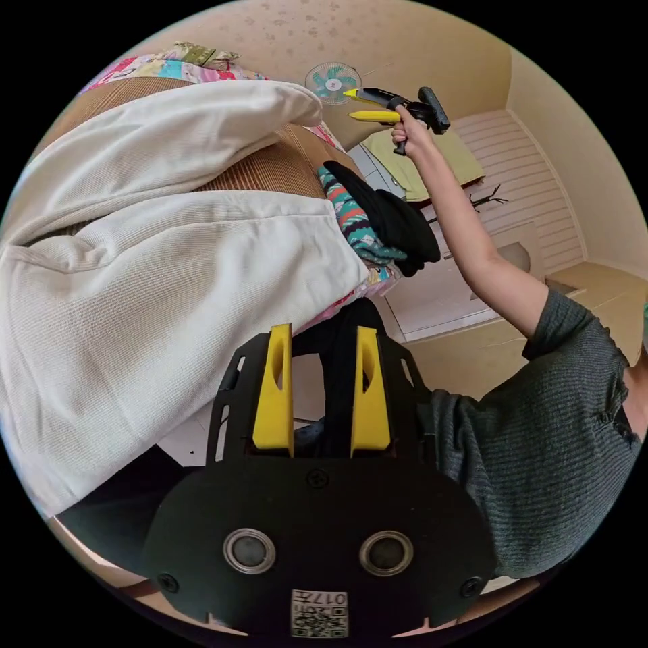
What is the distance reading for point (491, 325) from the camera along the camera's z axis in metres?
1.285

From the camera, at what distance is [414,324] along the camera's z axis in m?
2.519

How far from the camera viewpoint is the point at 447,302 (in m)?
2.180

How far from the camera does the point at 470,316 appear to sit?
207.7 cm

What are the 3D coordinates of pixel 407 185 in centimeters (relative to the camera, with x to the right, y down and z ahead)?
(87.7, -159.4, 161.1)

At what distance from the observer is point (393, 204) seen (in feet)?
1.615

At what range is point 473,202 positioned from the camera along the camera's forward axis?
4.950 feet

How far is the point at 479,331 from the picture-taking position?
1302 mm

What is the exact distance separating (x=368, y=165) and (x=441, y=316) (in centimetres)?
211.6

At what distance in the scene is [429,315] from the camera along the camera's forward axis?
93.12 inches

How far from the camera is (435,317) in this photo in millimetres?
2339

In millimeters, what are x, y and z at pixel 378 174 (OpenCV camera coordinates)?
(582, -1793, 1686)

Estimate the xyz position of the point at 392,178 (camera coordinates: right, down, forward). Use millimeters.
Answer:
(725, -1701, 1634)
